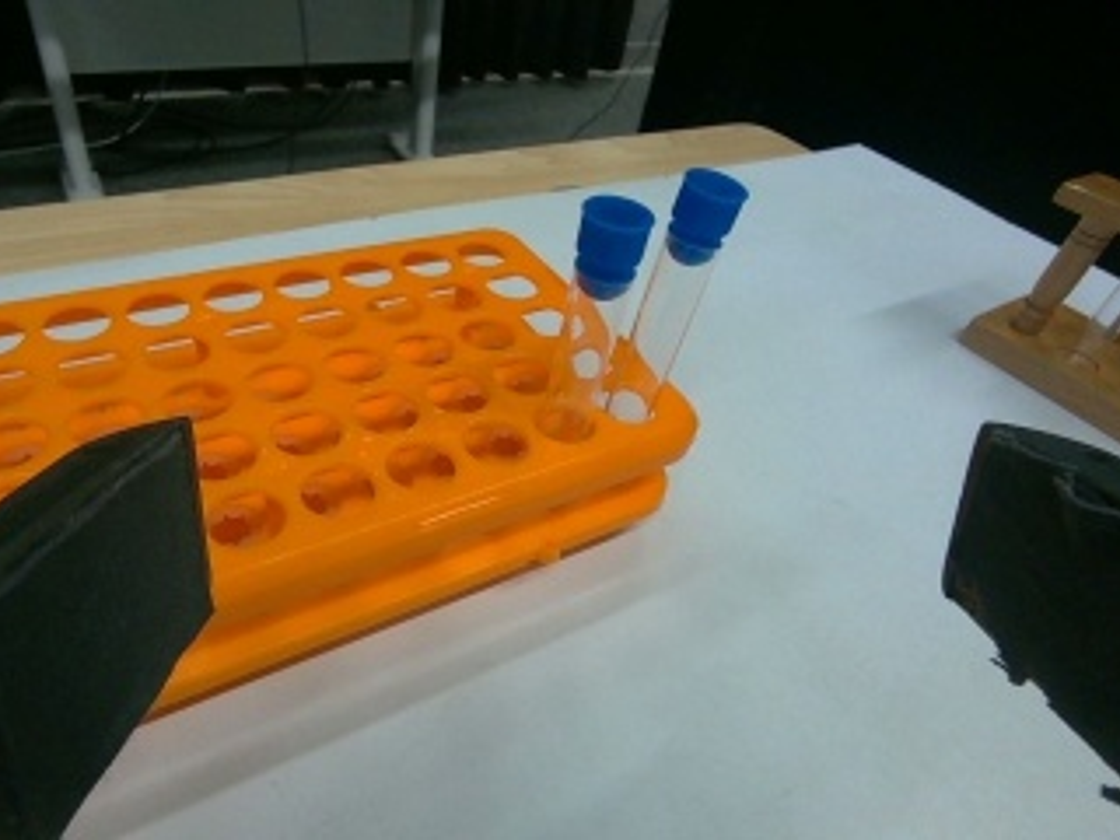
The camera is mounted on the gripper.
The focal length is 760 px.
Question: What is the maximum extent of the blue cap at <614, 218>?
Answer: Roughly 2.2 cm.

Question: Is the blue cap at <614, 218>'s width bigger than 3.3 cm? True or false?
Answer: False.

